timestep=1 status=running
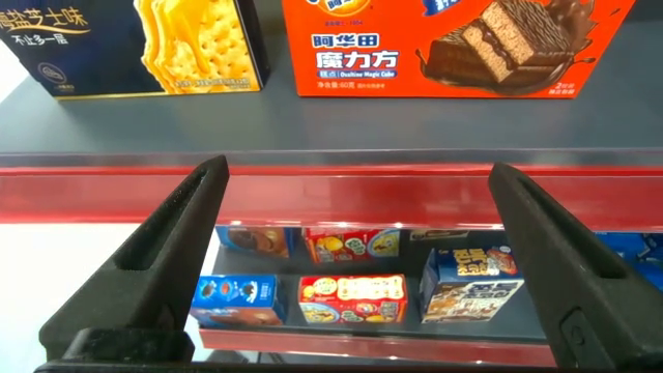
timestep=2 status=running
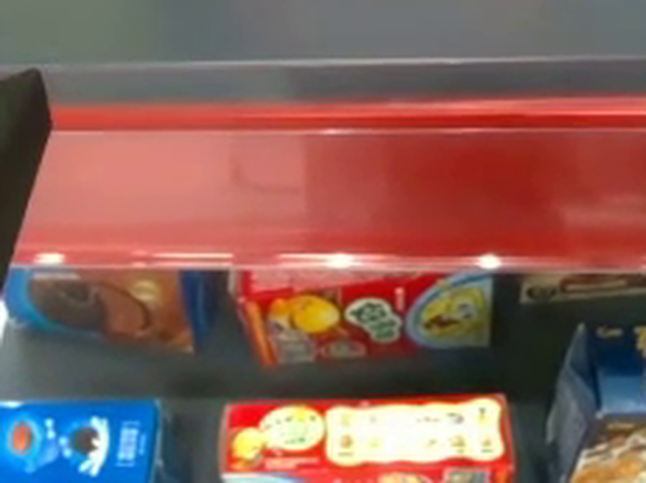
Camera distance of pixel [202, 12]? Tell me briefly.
Roughly 210 mm.

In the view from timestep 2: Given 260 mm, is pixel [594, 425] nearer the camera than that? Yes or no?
No.

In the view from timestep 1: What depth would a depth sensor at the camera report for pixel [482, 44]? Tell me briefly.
Somewhere near 200 mm.

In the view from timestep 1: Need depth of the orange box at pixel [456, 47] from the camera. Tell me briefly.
About 202 mm from the camera.

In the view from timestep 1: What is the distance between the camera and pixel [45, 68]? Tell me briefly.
224 mm from the camera.

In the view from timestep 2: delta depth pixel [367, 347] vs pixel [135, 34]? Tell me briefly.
By about 366 mm.

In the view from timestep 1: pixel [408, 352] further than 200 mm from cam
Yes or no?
Yes.

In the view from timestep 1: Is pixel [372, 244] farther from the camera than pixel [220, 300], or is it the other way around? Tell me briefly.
Pixel [372, 244] is more distant.

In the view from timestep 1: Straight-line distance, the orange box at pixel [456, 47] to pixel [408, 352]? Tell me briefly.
My estimate is 454 mm.

